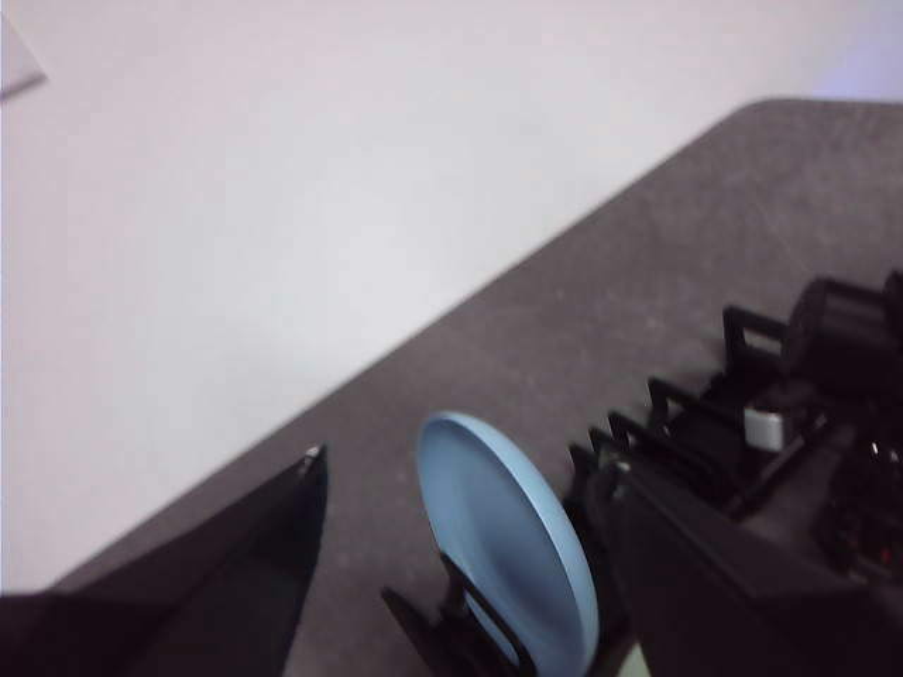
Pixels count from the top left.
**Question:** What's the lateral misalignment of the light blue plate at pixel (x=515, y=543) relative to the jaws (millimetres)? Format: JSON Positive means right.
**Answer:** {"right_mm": 39}

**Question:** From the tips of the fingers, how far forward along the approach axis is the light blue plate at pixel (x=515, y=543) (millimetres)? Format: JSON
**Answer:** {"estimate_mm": 271}

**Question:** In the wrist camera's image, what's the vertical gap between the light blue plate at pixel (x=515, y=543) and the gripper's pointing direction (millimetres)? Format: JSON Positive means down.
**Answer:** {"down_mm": 232}

